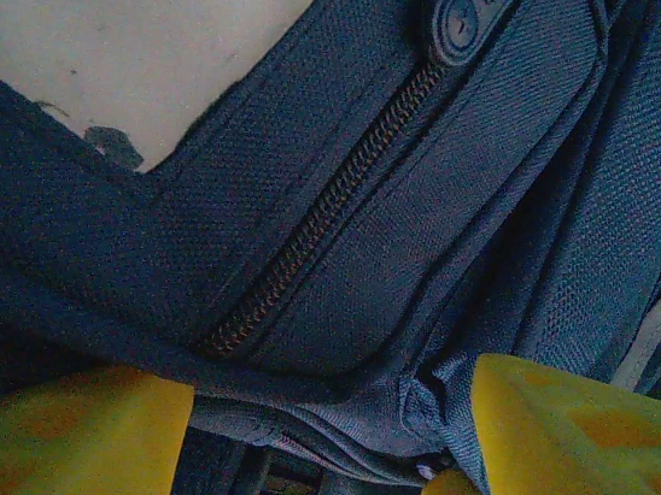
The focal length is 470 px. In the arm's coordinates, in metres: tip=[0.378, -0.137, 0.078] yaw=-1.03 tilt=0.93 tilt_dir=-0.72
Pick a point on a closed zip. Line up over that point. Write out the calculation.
Closed zip: at (323, 219)
Going straight down, the gripper lands at: (302, 365)
Offset right in the picture ≈ 0.002 m
Offset up in the picture ≈ 0.032 m
Picture right, in the arm's axes = (cos(yaw), sin(yaw)) = (cos(-1.03), sin(-1.03)) = (0.515, -0.857)
Picture up, in the arm's axes = (-sin(yaw), cos(yaw)) = (0.857, 0.515)
Move = offset right · picture right + offset up · picture up = 0.002 · (0.515, -0.857) + 0.032 · (0.857, 0.515) = (0.028, 0.015) m
Target = tip + move = (0.378, -0.137) + (0.028, 0.015) = (0.406, -0.122) m
Distance to move = √(0.028² + 0.015²) = 0.032 m
Already lined up (within 0.02 m)? 0.032 ≥ 0.02, so no
